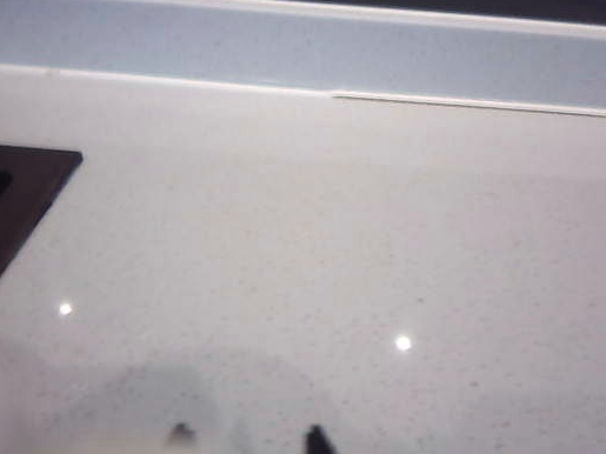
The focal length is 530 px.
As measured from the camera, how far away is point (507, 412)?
7.08 inches

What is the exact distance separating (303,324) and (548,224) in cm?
14.4

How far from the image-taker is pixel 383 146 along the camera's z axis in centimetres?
32.2

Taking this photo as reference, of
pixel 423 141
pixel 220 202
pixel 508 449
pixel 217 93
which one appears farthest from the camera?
pixel 217 93

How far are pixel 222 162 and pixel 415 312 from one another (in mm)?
139

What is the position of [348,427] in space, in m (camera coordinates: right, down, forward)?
(0.015, 0.065, 0.172)

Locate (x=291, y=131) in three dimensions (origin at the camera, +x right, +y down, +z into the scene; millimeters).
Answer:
(-7, -59, 329)

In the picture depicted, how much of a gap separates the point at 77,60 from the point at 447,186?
0.261 metres

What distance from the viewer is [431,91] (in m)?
0.370

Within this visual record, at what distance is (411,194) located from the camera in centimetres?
28.3

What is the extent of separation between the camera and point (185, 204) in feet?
0.863

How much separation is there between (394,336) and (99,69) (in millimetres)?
285

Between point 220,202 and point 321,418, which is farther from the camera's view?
point 220,202

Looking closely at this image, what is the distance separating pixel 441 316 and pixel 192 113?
20.8 centimetres

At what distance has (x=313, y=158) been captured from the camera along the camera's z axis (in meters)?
0.305

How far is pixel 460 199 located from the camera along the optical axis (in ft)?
0.923

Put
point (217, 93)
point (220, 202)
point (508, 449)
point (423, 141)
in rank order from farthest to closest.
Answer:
point (217, 93) > point (423, 141) > point (220, 202) > point (508, 449)

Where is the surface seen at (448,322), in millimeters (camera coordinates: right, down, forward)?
(58, 38, 211)

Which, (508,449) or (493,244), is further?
(493,244)

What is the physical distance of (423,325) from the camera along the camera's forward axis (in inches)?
8.23

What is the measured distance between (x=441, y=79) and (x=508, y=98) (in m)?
0.049

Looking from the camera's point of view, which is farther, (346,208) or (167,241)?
(346,208)

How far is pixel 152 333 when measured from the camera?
197 millimetres
